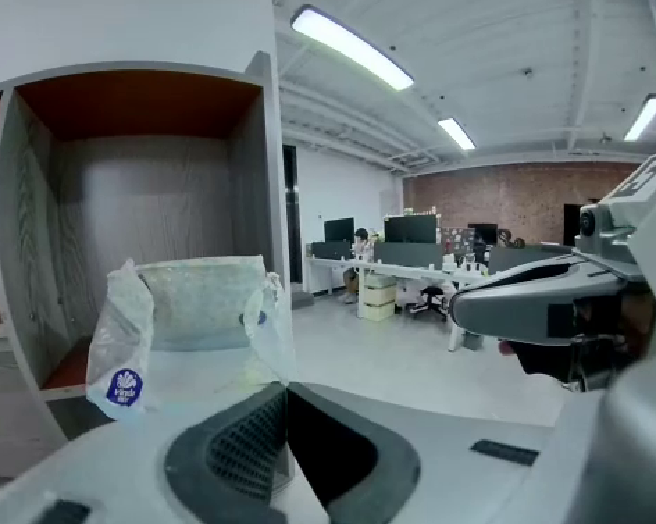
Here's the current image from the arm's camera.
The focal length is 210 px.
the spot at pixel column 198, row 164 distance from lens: 24.9 cm.
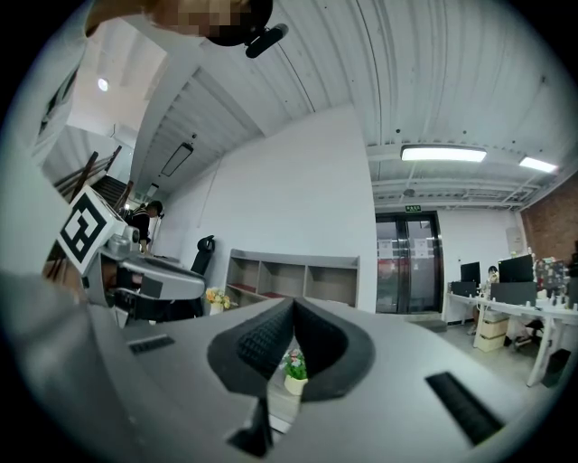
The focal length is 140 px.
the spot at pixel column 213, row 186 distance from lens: 175.1 cm.
